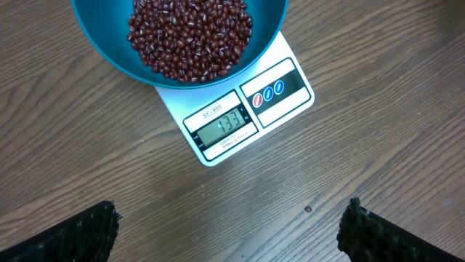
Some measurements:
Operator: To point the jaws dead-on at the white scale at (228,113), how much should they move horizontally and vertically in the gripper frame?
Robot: It's 5 millimetres left and 25 millimetres down.
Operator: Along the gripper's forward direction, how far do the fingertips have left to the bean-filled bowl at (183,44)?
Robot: Still 162 millimetres.
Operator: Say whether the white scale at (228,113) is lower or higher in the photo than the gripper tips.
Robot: In the photo, the white scale at (228,113) appears higher than the gripper tips.
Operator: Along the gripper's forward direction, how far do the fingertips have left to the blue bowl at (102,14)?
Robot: Still 158 millimetres.
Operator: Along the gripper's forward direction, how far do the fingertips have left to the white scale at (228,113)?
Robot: Still 175 millimetres.
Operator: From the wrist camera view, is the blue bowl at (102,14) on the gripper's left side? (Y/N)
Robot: Y.
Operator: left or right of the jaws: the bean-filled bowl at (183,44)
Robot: left
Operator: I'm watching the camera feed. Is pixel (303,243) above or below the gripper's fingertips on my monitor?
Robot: Pixel (303,243) appears below the gripper's fingertips in the frame.
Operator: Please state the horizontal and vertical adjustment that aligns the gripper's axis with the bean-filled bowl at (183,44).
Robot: It's 46 millimetres left and 49 millimetres up.
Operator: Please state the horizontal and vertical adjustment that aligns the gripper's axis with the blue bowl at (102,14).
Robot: You'd move 114 millimetres left and 74 millimetres up.
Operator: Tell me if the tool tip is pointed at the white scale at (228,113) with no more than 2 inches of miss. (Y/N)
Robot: Y.
